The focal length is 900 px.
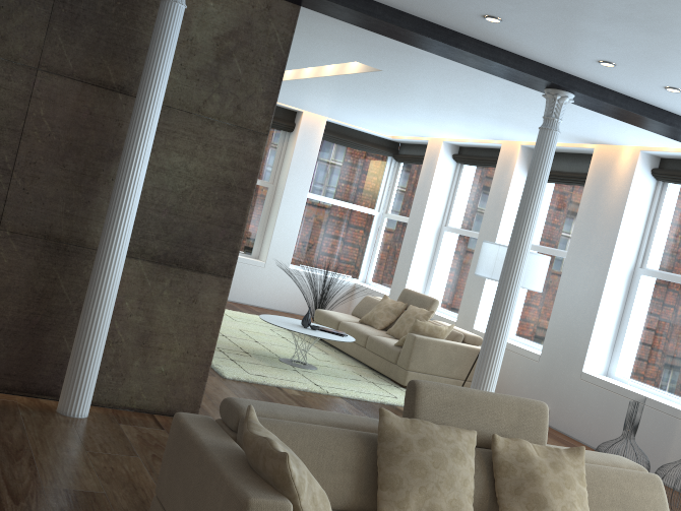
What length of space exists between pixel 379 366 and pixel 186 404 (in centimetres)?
415

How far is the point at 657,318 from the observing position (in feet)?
29.4

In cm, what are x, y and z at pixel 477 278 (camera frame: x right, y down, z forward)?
(170, 29, 1124)

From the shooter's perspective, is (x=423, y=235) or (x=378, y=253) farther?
(x=378, y=253)

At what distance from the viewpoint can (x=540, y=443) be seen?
173 inches

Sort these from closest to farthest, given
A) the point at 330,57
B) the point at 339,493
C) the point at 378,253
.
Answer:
1. the point at 339,493
2. the point at 330,57
3. the point at 378,253

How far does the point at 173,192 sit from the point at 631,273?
541 centimetres

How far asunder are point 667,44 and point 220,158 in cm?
284

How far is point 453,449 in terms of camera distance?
3.95 metres

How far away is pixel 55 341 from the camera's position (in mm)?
5699

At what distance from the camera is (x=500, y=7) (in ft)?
17.2

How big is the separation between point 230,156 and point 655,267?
511 cm

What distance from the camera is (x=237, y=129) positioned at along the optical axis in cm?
599

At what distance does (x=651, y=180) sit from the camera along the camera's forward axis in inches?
366

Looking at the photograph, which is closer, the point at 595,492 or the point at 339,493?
the point at 339,493

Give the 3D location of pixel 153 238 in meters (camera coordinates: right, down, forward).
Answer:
(-1.22, -0.11, 5.87)

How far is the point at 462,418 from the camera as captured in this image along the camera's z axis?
165 inches

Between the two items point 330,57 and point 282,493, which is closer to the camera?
point 282,493

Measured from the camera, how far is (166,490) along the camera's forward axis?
378 cm

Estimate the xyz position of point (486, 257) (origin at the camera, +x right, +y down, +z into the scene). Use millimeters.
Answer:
(1454, 19, 9016)

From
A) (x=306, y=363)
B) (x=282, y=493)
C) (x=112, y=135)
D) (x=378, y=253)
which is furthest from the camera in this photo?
(x=378, y=253)

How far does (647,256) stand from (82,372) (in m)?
6.10

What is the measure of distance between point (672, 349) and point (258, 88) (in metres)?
5.04
